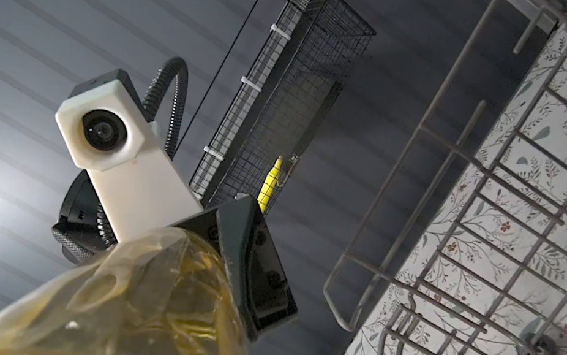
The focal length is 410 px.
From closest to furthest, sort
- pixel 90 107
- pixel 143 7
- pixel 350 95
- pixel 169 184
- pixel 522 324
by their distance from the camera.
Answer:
pixel 90 107 < pixel 169 184 < pixel 522 324 < pixel 143 7 < pixel 350 95

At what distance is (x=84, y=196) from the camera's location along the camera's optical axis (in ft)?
0.91

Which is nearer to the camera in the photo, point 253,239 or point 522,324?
point 253,239

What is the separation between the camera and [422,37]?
2.448 ft

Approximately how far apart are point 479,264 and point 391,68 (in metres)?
0.35

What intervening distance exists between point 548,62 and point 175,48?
0.58 m

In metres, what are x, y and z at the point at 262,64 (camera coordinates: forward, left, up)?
(0.696, 0.038, 0.170)

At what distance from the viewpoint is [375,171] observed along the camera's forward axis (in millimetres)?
769

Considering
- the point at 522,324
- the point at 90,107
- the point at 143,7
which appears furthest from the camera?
the point at 143,7

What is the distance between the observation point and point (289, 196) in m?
0.75

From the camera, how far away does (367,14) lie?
72.8 centimetres

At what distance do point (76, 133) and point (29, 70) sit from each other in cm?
58.8

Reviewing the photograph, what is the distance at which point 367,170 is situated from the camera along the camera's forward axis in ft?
2.51

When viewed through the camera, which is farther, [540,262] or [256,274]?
[540,262]

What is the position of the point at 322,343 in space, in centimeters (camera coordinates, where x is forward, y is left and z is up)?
(80.3, -7.5, -31.2)

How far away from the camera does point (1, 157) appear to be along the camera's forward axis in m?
0.68

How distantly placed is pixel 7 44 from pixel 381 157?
25.57 inches

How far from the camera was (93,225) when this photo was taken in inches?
10.90

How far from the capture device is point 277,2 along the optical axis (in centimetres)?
70.4

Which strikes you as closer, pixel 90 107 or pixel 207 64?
pixel 90 107

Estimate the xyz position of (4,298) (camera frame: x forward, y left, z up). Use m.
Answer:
(0.709, 0.508, -0.207)

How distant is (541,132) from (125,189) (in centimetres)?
57.9

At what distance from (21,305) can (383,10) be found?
0.74 metres
